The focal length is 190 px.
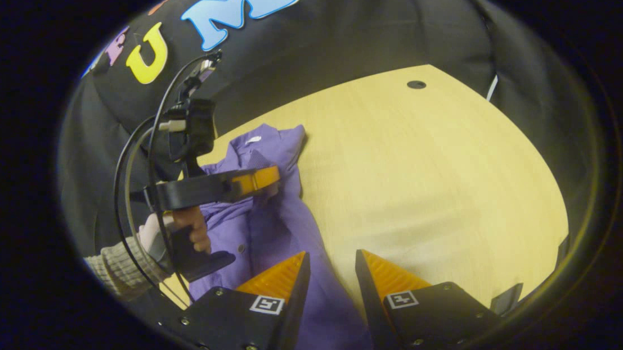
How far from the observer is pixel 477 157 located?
0.209 m

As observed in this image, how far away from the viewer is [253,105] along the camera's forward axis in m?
0.591

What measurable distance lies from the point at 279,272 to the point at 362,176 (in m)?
0.217

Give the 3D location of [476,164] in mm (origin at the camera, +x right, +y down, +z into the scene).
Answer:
(257, -25, 204)

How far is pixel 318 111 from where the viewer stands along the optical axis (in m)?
0.475

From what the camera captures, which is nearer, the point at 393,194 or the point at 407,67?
the point at 393,194

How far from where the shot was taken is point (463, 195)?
0.190m

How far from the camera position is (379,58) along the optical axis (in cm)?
43.4

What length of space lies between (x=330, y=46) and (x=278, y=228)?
537mm

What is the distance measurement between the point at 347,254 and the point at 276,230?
0.118 meters

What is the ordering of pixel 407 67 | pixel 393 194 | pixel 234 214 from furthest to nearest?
pixel 407 67
pixel 234 214
pixel 393 194

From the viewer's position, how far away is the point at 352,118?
0.394 meters

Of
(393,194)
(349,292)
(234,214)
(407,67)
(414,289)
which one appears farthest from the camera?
(407,67)

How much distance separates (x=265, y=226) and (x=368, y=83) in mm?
508

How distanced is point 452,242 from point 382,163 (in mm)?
174

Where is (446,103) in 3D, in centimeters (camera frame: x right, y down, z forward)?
(29.7, -19.0, 30.8)

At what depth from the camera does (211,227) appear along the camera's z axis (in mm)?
334

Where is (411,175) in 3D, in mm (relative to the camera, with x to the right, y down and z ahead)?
(147, -2, 246)

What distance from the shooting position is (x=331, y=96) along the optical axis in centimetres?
50.3

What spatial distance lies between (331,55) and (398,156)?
40.5 centimetres

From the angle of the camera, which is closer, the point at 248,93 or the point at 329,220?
the point at 329,220

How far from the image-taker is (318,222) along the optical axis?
0.264 meters

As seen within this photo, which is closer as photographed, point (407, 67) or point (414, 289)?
point (414, 289)
